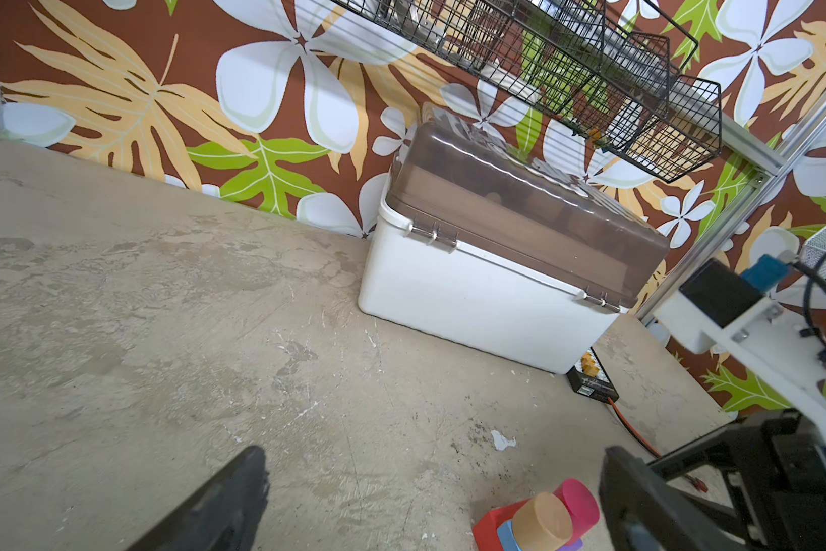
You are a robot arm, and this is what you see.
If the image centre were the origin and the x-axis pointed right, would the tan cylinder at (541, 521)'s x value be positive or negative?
positive
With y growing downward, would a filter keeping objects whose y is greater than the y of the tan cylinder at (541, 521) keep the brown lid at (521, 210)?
no
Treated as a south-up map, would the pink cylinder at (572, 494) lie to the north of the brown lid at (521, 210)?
yes
